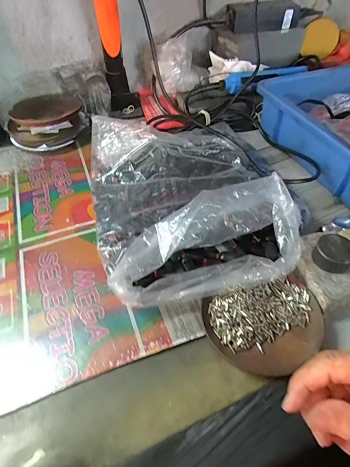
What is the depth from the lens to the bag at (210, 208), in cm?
38.0
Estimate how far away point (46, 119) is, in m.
0.495
